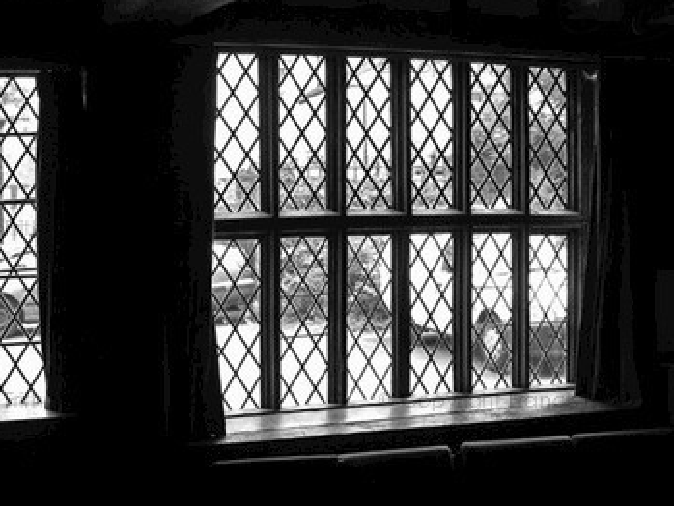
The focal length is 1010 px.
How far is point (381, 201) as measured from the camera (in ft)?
17.6

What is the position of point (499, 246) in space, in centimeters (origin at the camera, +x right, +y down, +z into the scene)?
(88, -4, 559)

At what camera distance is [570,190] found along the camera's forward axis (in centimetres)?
574

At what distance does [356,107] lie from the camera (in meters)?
5.22

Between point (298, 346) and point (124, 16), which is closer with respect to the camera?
point (124, 16)

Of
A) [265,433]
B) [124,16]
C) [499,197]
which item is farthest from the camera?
[499,197]

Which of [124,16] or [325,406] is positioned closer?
[124,16]

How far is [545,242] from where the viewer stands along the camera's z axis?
5681 mm

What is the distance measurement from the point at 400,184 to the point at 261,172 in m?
0.75

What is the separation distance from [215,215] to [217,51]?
2.71 feet

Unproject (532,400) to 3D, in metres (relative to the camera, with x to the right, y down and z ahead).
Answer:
(1.03, 0.78, 5.50)

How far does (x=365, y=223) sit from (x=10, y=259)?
5.87 feet

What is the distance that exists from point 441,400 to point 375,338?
0.47 m

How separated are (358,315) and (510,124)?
52.4 inches

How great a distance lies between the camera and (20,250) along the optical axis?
4580 millimetres

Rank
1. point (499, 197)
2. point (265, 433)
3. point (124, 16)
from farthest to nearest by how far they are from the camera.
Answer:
1. point (499, 197)
2. point (265, 433)
3. point (124, 16)

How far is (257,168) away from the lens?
16.6 ft

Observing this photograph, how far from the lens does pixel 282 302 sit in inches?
202

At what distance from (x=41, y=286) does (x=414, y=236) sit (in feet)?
6.55

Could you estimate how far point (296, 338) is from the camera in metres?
5.17

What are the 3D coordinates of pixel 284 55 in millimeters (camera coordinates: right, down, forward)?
(-257, -980, 4974)

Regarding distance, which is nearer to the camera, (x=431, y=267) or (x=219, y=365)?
(x=219, y=365)

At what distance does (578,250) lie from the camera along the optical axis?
225 inches
